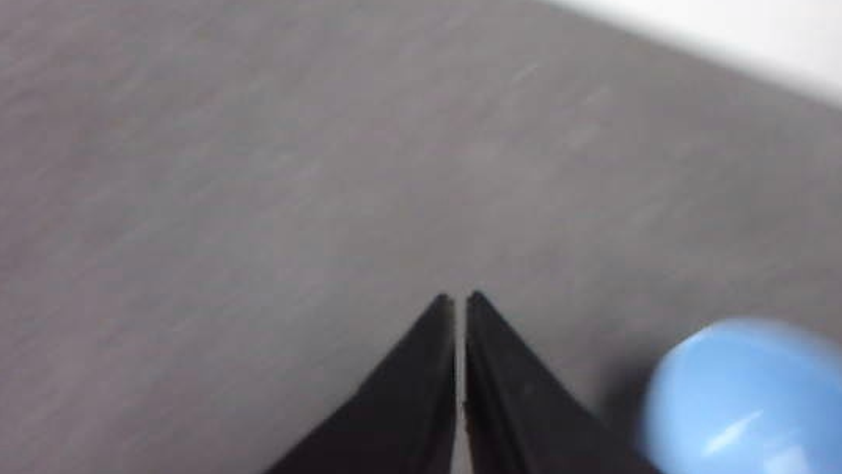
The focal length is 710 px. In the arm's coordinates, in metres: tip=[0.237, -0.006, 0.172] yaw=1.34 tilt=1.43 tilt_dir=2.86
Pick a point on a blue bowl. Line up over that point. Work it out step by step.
Blue bowl: at (787, 427)
Where the gripper would land: below the picture
Error right in the picture ~ 0.195 m
Error up in the picture ~ 0.125 m
Picture right, in the arm's axes = (cos(yaw), sin(yaw)) = (cos(1.34), sin(1.34)) = (0.229, 0.973)
Picture up, in the arm's axes = (-sin(yaw), cos(yaw)) = (-0.973, 0.229)
Move = error right * picture right + error up * picture up = 0.195 * (0.229, 0.973) + 0.125 * (-0.973, 0.229) = (-0.077, 0.218) m
Target = tip + move = (0.237, -0.006) + (-0.077, 0.218) = (0.160, 0.212) m
Length of the move = sqrt((-0.077)**2 + 0.218**2) = 0.231 m
Lined up to begin with (within 0.02 m)? 0.231 >= 0.02, so no
